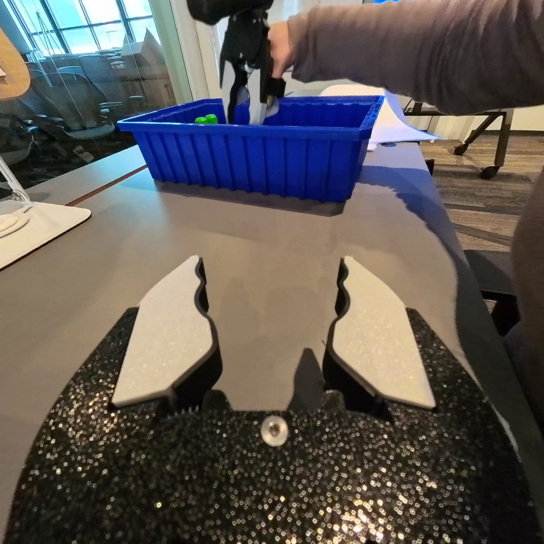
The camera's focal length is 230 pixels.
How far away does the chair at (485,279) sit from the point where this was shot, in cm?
roughly 29.7 centimetres
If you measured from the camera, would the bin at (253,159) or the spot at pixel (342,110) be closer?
the bin at (253,159)
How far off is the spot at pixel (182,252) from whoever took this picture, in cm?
roughly 28.0 centimetres
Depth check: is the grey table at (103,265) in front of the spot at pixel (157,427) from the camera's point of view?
no
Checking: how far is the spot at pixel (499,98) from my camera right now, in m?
roughly 0.276 metres
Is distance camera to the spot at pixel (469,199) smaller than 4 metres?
yes
